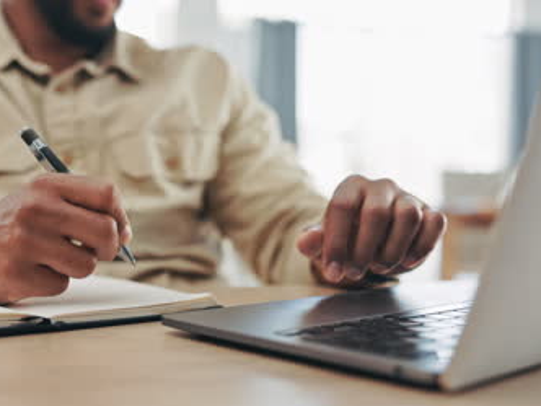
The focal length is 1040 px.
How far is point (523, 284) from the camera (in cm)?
54.5
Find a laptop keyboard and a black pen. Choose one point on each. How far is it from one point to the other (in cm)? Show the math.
Laptop keyboard: at (396, 333), depth ~ 64.0 cm
Black pen: at (59, 168), depth ~ 84.1 cm
Difference across the image ~ 26.0 cm
Depth difference = 84.1 - 64.0 = 20.1 cm
Distance = sqrt(difference across the image**2 + depth difference**2) = sqrt(26.0**2 + 20.1**2) = 32.9 cm
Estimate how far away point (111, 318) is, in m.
0.737
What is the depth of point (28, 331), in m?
0.711
